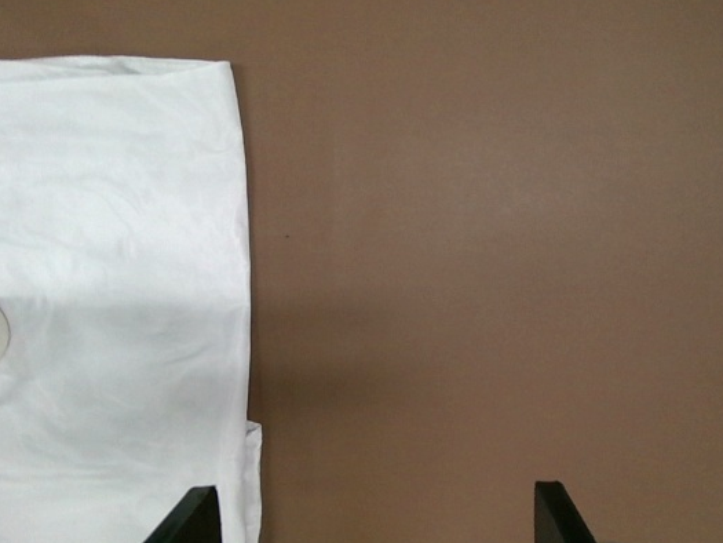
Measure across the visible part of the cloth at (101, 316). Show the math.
Actual size ≈ 27.5 cm
Edges: (7, 316), (248, 316)
Size in the image = 248 - 7 = 241 px
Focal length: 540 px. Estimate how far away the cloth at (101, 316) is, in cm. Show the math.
Depth = focal length × actual size / size in the image = 540 × 27.5 / 241 = 61.6 cm
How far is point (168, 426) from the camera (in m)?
0.626
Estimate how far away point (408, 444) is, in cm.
64.3
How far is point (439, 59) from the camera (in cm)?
58.8
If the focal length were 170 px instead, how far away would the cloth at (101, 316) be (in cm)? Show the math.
Depth = focal length × actual size / size in the image = 170 × 27.5 / 241 = 19.4 cm
